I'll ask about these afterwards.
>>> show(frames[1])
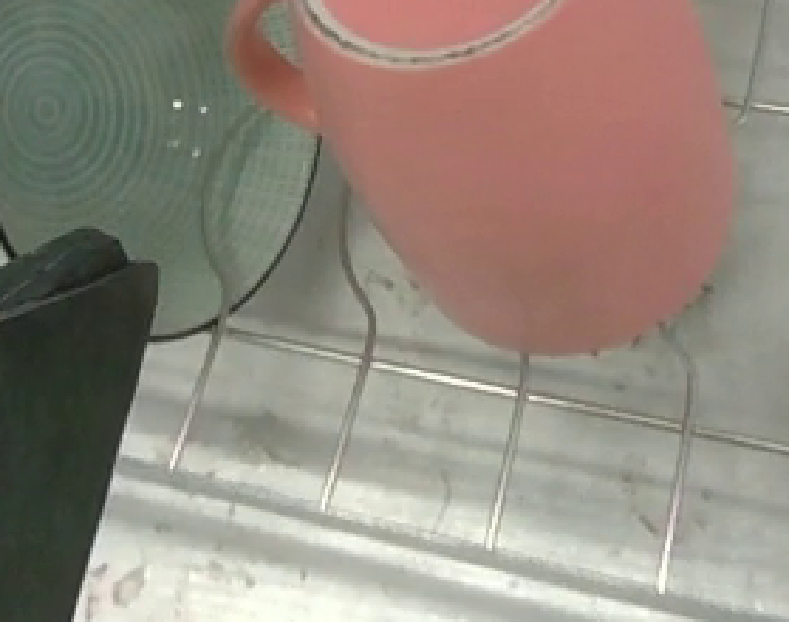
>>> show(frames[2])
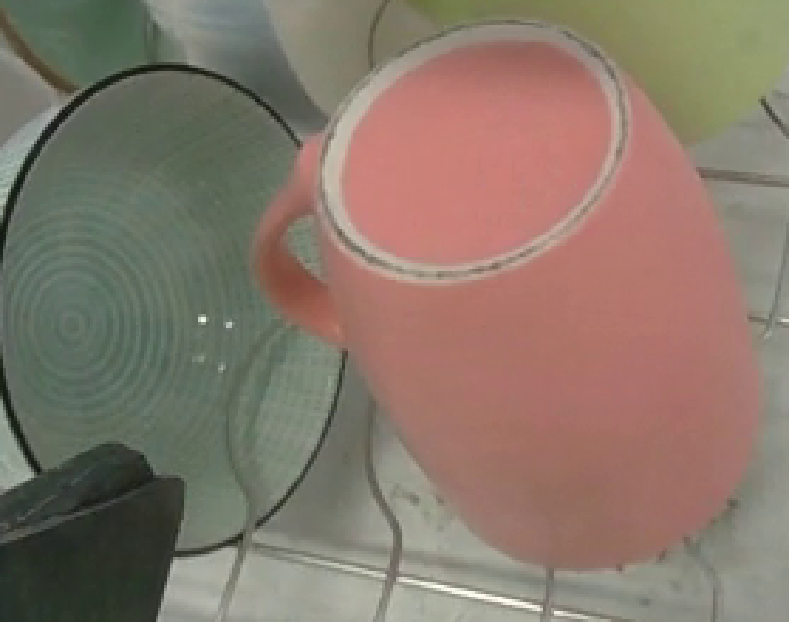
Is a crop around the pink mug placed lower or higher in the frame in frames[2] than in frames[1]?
lower
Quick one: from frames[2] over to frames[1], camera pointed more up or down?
down
